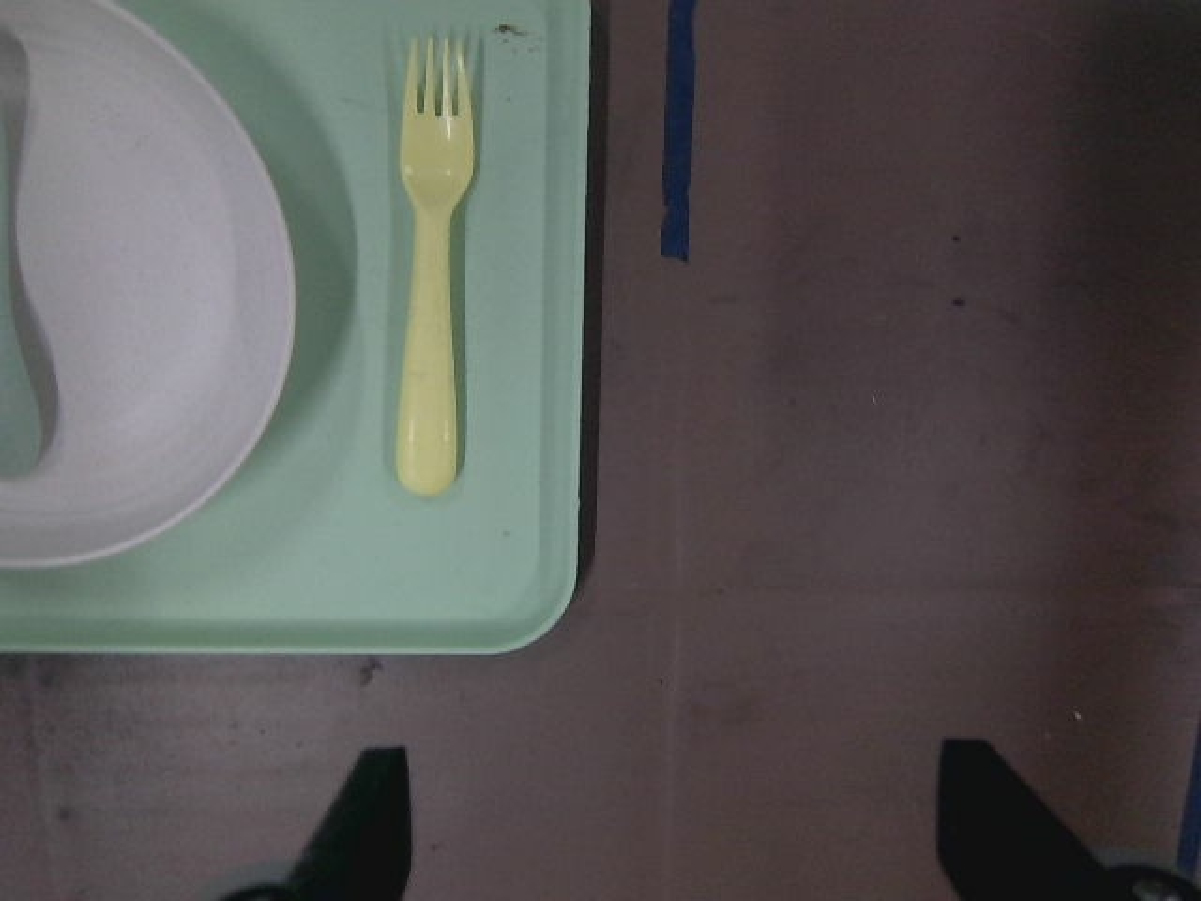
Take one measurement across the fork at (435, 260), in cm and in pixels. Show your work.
Physical span ≈ 15.7 cm
Opposite edges: (432, 494), (438, 53)
Span in the image = √((438 − 432)² + (494 − 53)²) = 441 px
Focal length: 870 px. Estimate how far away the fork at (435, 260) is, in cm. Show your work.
Distance from the camera = focal length × physical span ÷ span in the image = 870 × 15.7 ÷ 441 = 31.0 cm
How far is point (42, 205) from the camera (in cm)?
30.2
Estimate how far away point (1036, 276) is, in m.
0.330
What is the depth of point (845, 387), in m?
0.334
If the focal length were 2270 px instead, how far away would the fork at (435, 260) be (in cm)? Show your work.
Distance from the camera = focal length × physical span ÷ span in the image = 2270 × 15.7 ÷ 441 = 80.8 cm
